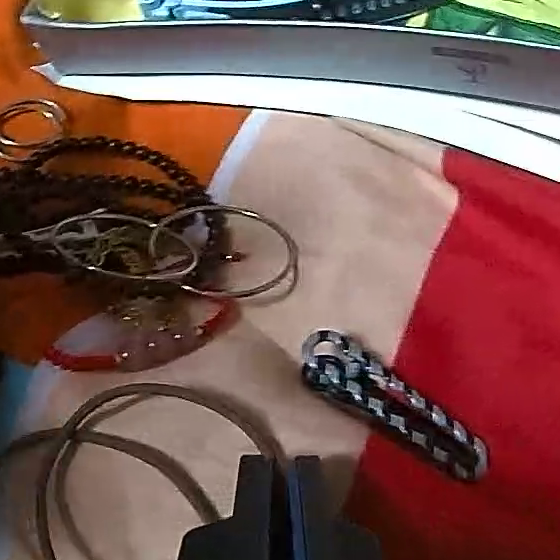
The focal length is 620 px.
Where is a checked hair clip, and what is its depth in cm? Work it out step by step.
Pixel: (392, 403)
Endpoints: (302, 344), (487, 467)
Apparent span = sqrt((487 - 302)**2 + (467 - 344)**2) = 222 px
Actual span ~ 5.9 cm
Distance from the camera = focal length * actual span / apparent span = 620 * 5.9 / 222 = 16.5 cm
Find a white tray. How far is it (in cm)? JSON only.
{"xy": [487, 73], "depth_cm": 17.5}
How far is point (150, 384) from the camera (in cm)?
14.3
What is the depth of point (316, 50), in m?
0.190
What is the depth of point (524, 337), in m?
0.161
